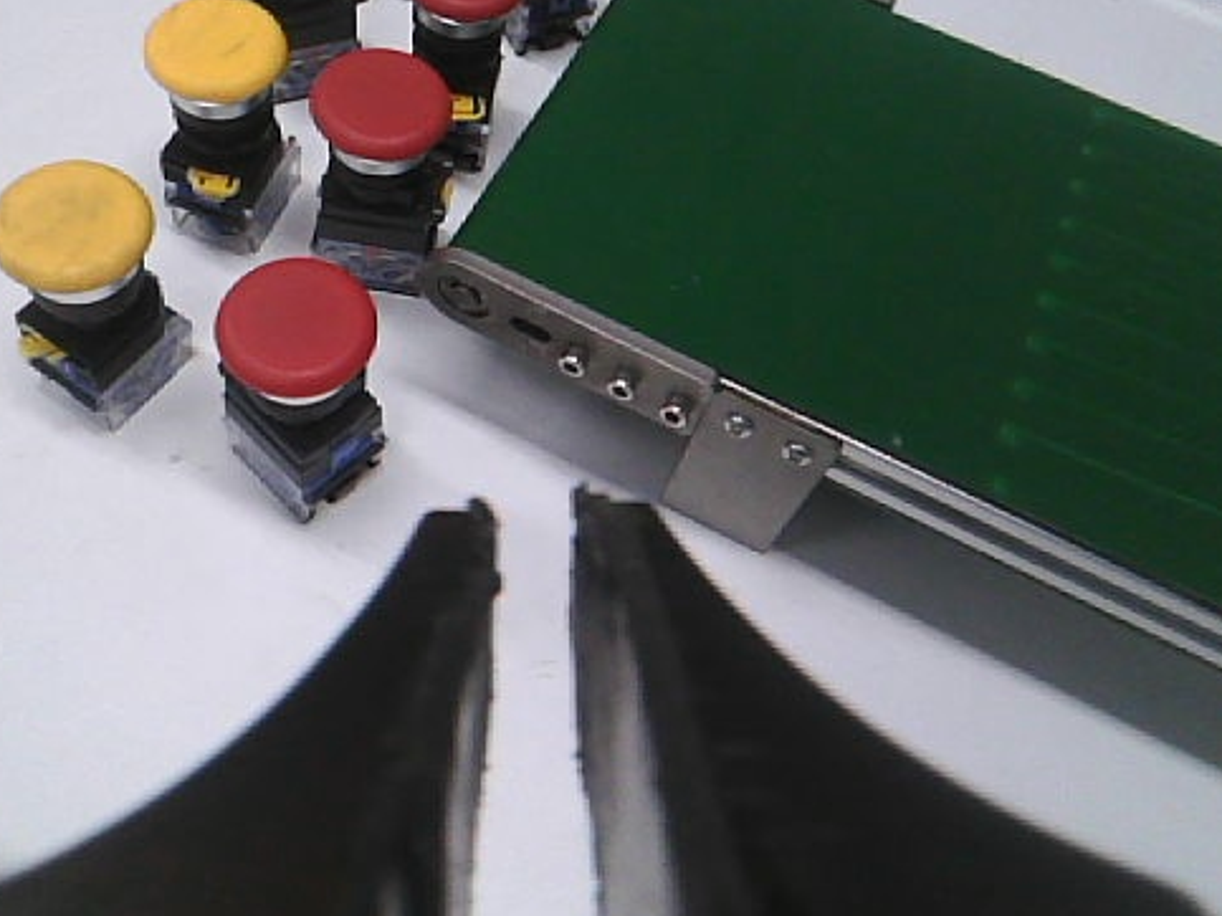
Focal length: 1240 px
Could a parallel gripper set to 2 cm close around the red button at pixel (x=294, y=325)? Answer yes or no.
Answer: No.
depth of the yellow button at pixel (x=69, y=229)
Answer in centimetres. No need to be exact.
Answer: Somewhere near 30 cm.
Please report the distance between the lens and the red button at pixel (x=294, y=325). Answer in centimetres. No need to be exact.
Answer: Its depth is about 30 cm.
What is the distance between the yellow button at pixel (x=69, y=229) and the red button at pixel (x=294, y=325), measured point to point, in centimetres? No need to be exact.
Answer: It's about 6 cm.
